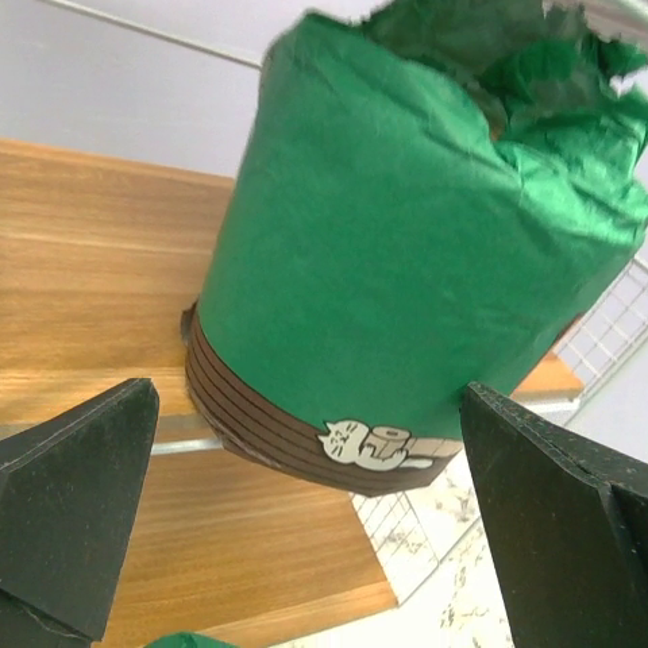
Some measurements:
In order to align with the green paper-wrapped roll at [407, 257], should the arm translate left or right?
right
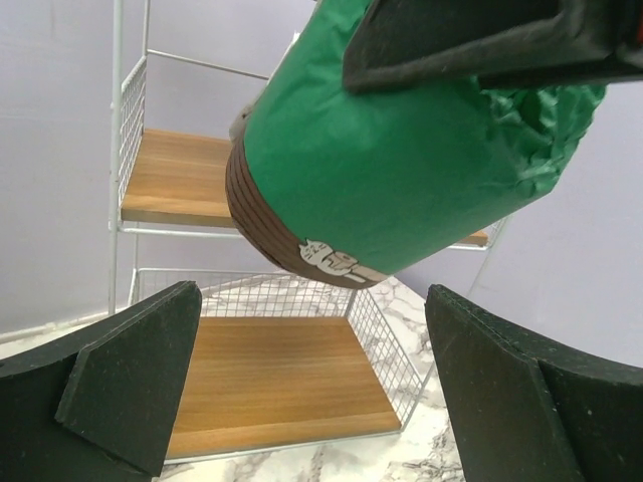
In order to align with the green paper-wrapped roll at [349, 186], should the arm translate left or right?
right
